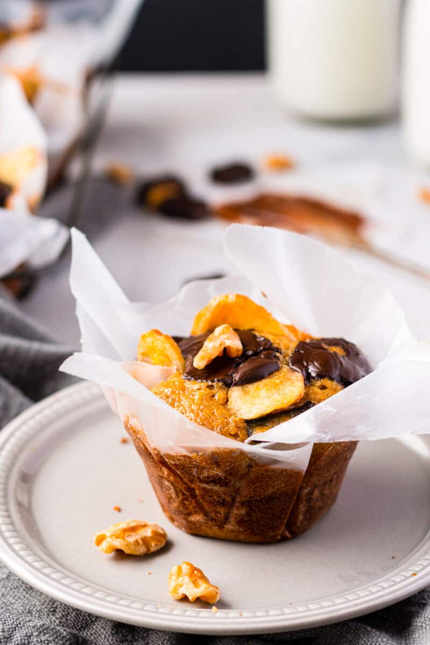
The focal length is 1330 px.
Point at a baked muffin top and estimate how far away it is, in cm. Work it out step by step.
Location: (248, 367)
Edge pixels: (137, 357), (369, 371)
Size in pixels = sqrt((369 - 137)^2 + (371 - 357)^2) = 232 px
Actual size ≈ 7.4 cm
Distance = focal length * actual size / size in pixels = 1330 * 7.4 / 232 = 42.4 cm
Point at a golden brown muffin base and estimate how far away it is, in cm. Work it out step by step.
Location: (242, 490)
Edge pixels: (151, 482), (335, 496)
Size in pixels = sqrt((335 - 151)^2 + (496 - 482)^2) = 185 px
Actual size ≈ 5.8 cm
Distance = focal length * actual size / size in pixels = 1330 * 5.8 / 185 = 41.7 cm
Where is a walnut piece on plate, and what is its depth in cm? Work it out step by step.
Location: (131, 538)
Edge pixels: (94, 539), (166, 536)
Size in pixels = sqrt((166 - 94)^2 + (539 - 536)^2) = 72 px
Actual size ≈ 2.3 cm
Distance = focal length * actual size / size in pixels = 1330 * 2.3 / 72 = 42.5 cm
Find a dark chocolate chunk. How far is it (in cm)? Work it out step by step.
Location: (232, 365)
Edge pixels: (186, 360), (278, 359)
Size in pixels = sqrt((278 - 186)^2 + (360 - 359)^2) = 92 px
Actual size ≈ 2.9 cm
Distance = focal length * actual size / size in pixels = 1330 * 2.9 / 92 = 41.9 cm
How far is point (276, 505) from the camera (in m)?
0.42
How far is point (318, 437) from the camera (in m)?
0.40
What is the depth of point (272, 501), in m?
0.41
